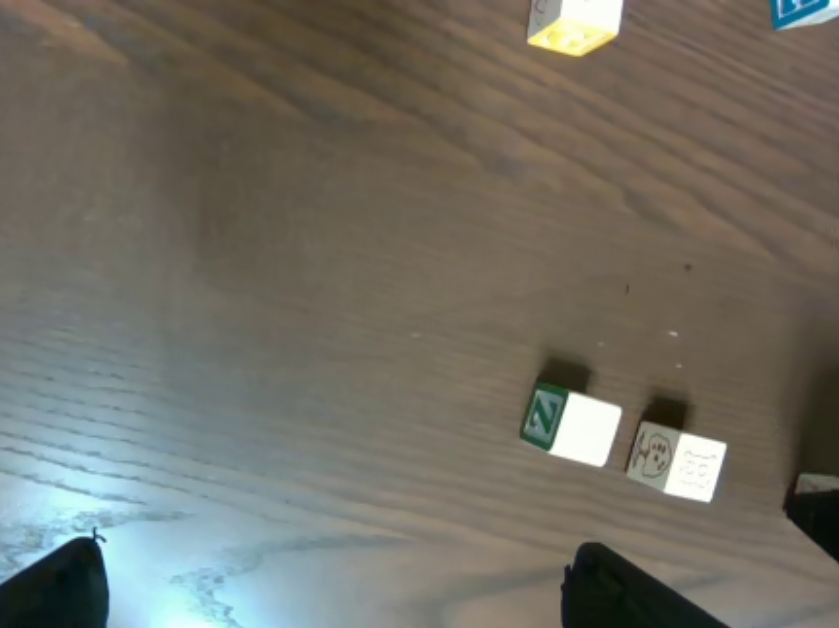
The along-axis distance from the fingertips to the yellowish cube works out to twenty-five centimetres.
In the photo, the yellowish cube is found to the right of the gripper.
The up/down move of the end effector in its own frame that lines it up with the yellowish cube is eight centimetres up.
